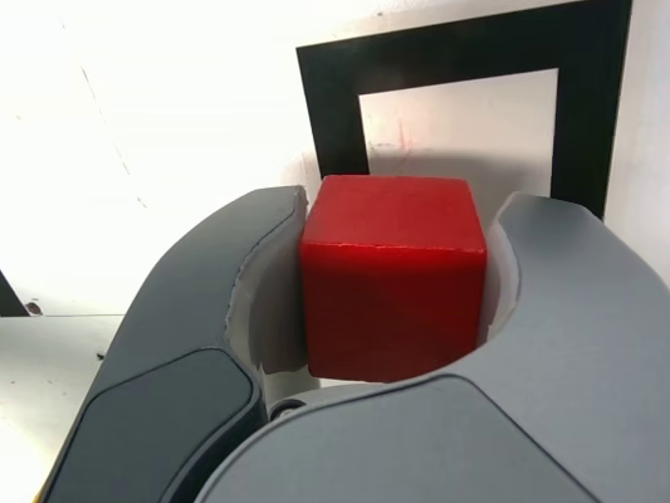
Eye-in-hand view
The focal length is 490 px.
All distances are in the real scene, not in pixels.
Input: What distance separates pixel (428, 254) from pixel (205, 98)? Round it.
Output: 11 cm
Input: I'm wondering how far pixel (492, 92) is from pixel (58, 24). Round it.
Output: 15 cm
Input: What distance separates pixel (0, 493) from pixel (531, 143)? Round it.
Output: 45 cm
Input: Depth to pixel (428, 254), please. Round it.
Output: 10 cm
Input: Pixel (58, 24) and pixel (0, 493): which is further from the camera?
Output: pixel (0, 493)
